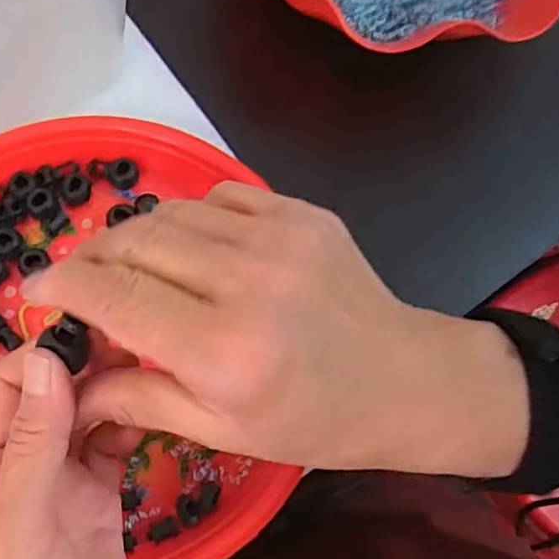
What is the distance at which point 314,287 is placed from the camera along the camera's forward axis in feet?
0.59

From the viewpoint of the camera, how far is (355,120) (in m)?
0.53

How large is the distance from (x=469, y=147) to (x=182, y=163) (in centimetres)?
23.4

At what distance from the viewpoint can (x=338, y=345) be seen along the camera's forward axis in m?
0.18

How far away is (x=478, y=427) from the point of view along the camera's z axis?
21.0cm

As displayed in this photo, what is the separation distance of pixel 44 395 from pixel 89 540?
72 millimetres

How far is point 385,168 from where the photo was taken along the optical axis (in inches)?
20.30

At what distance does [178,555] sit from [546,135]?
35.2 centimetres

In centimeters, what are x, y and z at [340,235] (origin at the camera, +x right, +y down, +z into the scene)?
(1.8, -1.4, 20.1)

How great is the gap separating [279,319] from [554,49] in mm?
381

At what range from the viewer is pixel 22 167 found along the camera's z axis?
0.34 meters

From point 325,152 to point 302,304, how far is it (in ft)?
1.25

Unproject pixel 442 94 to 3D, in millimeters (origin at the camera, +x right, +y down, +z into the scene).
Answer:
(117, -137, 493)

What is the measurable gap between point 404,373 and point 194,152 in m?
0.20

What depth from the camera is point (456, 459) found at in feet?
0.69

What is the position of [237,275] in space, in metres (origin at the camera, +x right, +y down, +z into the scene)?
(-0.012, -0.001, 0.172)

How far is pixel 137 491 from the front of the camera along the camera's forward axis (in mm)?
303

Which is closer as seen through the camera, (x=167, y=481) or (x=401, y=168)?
(x=167, y=481)

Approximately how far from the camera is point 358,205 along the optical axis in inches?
20.52
